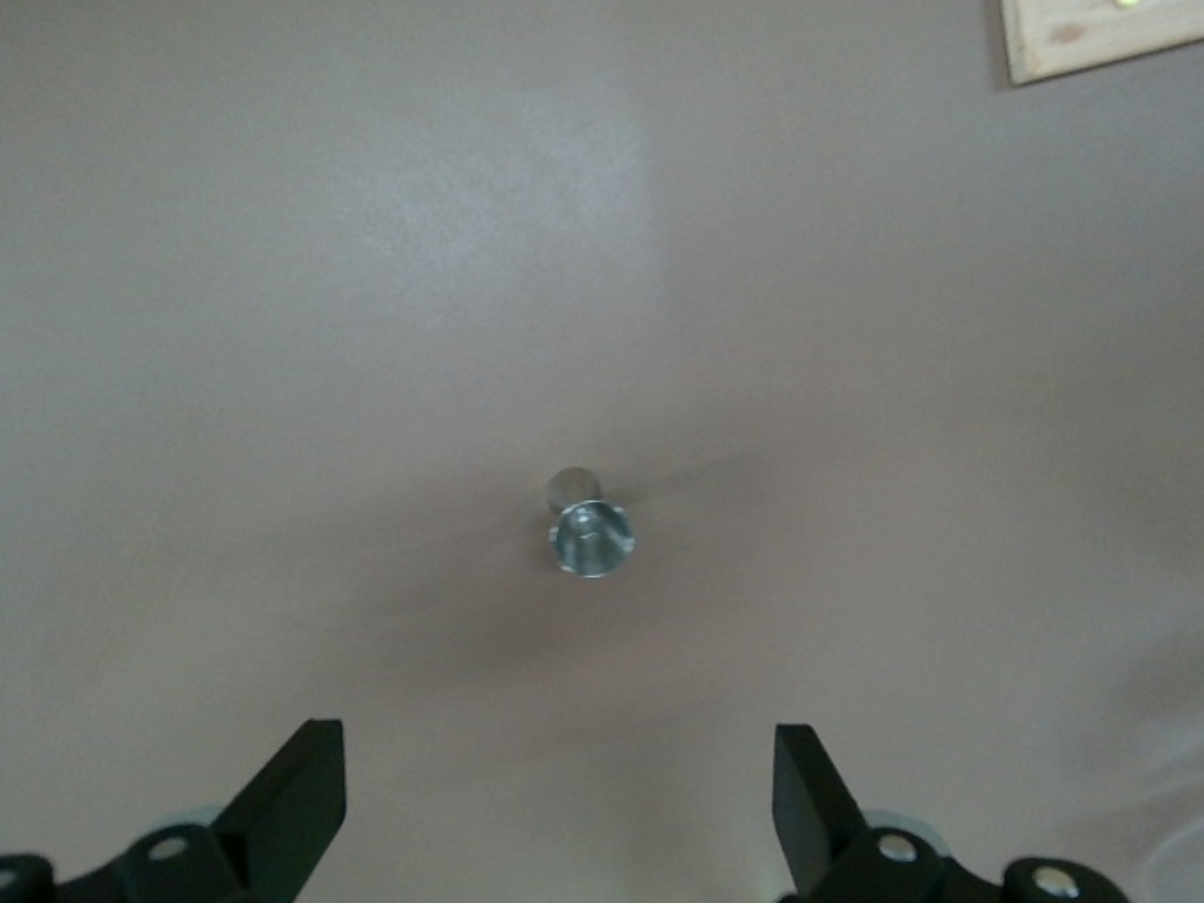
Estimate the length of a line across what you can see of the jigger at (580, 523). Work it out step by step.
Real size: about 4.6 cm
Edge pixels: (550, 535), (622, 508)
Size in the image = sqrt((622 - 550)^2 + (535 - 508)^2) = 77 px
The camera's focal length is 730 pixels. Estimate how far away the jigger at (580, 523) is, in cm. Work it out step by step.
Depth = focal length * real size / size in the image = 730 * 4.6 / 77 = 43.6 cm
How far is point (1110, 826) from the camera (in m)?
0.677
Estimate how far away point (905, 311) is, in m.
0.553
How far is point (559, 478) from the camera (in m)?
0.538
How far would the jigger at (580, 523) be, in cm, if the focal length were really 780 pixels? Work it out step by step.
Depth = focal length * real size / size in the image = 780 * 4.6 / 77 = 46.6 cm
